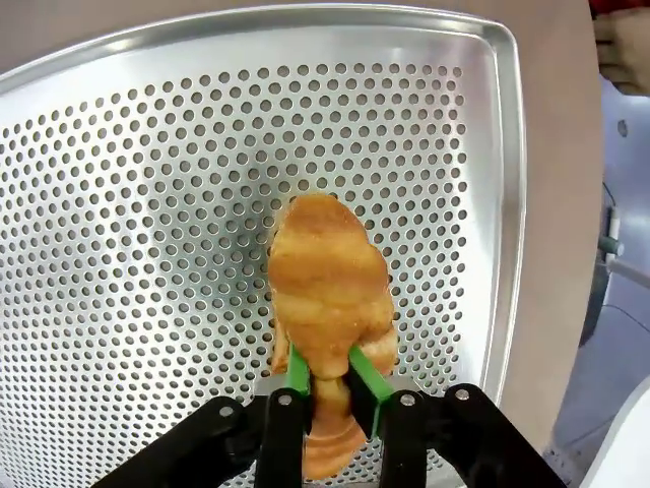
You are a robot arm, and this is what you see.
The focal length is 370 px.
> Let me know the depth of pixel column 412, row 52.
5.8 inches
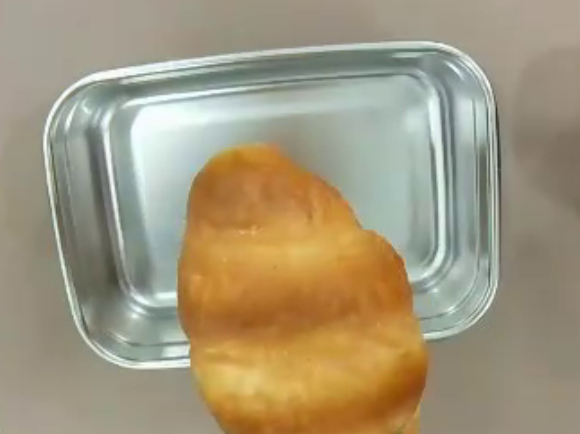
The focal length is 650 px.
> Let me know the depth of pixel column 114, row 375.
13.2 inches
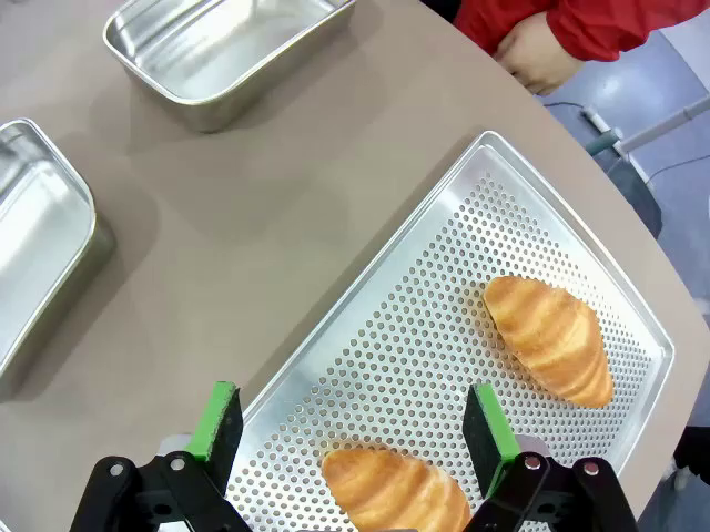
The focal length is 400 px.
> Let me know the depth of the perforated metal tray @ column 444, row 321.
11.0 inches
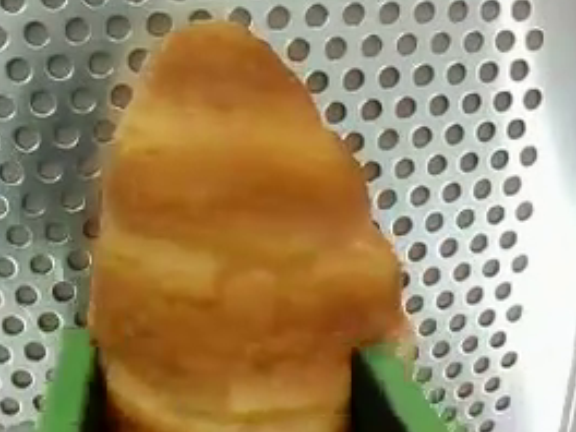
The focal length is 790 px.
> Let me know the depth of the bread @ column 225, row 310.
4.9 inches
